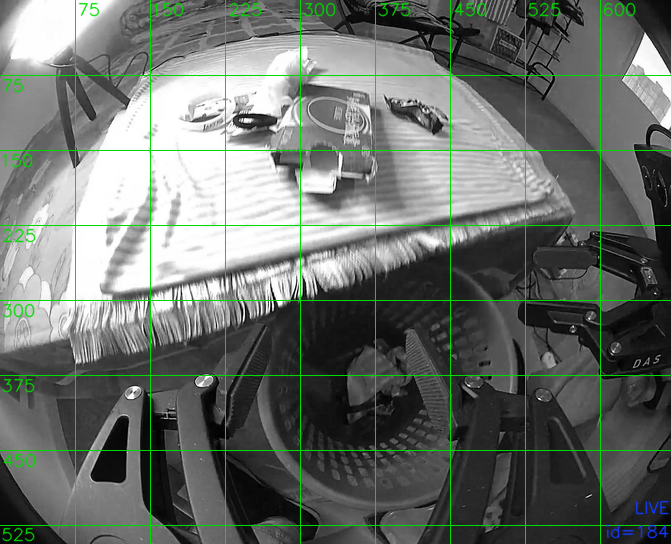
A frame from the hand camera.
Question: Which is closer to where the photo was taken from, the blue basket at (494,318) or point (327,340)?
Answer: For the blue basket at (494,318) versus point (327,340), closer to the camera is the blue basket at (494,318).

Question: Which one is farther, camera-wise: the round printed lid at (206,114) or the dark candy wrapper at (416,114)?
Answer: Of the round printed lid at (206,114) and the dark candy wrapper at (416,114), the one with the larger depth is the dark candy wrapper.

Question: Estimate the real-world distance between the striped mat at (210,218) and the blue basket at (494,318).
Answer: As the crow flies, the striped mat at (210,218) to the blue basket at (494,318) is 276 millimetres.

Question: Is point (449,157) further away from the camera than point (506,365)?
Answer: Yes

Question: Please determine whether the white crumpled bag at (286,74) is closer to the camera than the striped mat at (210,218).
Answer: No

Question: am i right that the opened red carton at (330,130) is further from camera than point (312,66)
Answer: No

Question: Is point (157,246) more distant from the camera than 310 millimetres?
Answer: No

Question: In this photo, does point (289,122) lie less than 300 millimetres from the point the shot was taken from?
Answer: Yes

